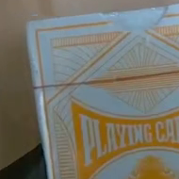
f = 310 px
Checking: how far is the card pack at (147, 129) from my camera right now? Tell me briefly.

9.3 centimeters or so.

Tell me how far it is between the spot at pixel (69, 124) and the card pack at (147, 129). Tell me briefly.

Close to 2.4 centimeters.

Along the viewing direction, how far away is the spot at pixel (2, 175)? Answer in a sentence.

That's 8.0 centimeters.

